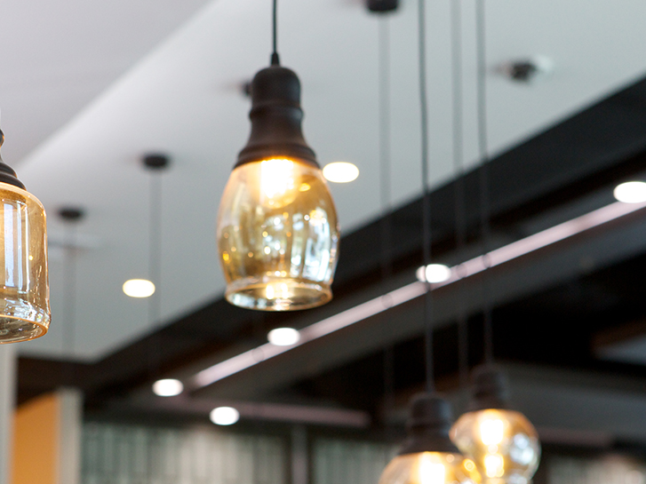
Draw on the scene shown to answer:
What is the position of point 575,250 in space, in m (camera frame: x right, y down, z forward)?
(1.17, 0.04, 5.53)

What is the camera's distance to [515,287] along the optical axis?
6.10 m

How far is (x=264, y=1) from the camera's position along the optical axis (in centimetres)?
326

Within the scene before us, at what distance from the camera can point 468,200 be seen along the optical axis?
15.9 feet

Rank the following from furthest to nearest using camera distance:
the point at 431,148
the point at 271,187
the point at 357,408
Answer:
the point at 357,408 → the point at 431,148 → the point at 271,187

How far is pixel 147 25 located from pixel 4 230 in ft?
5.62

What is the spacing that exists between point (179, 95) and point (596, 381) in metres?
4.31

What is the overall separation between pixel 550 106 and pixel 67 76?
1871mm

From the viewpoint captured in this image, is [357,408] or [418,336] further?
[357,408]

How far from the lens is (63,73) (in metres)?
2.76

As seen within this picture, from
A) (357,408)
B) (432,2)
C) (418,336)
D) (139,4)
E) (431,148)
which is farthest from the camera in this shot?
(357,408)

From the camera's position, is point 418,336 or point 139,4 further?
point 418,336

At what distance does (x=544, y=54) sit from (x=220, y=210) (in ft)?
8.23

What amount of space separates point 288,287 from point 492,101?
274 cm

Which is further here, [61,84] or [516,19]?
[516,19]

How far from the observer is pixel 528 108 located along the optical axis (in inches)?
159

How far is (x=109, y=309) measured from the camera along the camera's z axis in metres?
6.25

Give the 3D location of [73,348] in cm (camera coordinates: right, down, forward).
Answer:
(-151, 64, 697)

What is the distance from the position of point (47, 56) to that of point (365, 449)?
602 centimetres

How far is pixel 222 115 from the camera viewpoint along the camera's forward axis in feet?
13.2

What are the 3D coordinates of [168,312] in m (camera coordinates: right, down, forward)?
(-0.84, 0.38, 6.30)

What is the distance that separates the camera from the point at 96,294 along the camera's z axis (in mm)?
6003

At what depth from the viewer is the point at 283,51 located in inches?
139
